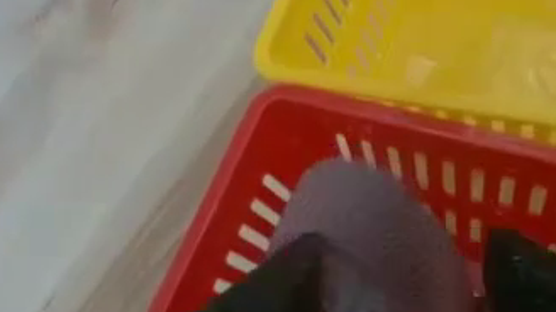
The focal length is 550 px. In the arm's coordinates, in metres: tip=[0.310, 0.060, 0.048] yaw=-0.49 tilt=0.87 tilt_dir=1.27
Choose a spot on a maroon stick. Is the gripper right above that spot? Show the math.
Maroon stick: at (382, 256)
Spot straight below the gripper: (413, 261)
Offset right in the picture ≈ -0.006 m
Offset up in the picture ≈ 0.001 m
Picture right, in the arm's axes = (cos(yaw), sin(yaw)) = (cos(-0.49), sin(-0.49)) = (0.882, -0.471)
Picture up, in the arm's axes = (-sin(yaw), cos(yaw)) = (0.471, 0.882)
Move = offset right * picture right + offset up * picture up = -0.006 * (0.882, -0.471) + 0.001 * (0.471, 0.882) = (-0.005, 0.004) m
New position = tip + move = (0.310, 0.060) + (-0.005, 0.004) = (0.305, 0.064) m
Length of the move = sqrt((-0.005)^2 + 0.004^2) = 0.006 m
Lined up (within 0.02 m)? 0.006 < 0.02, so yes
